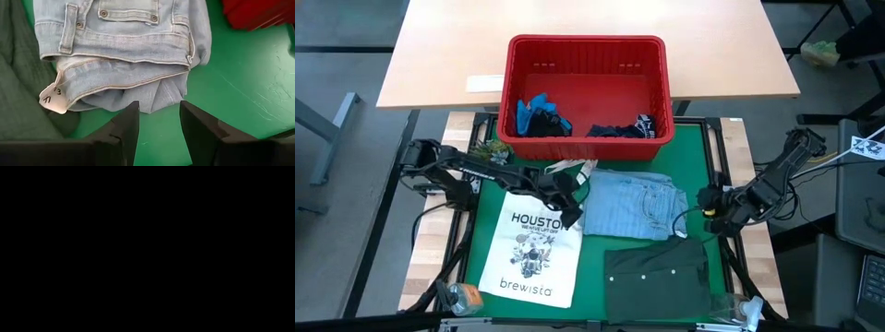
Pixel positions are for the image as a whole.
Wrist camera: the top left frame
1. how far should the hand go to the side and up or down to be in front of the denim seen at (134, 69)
left 26 mm, then up 7 mm
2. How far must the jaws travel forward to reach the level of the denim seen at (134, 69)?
84 mm
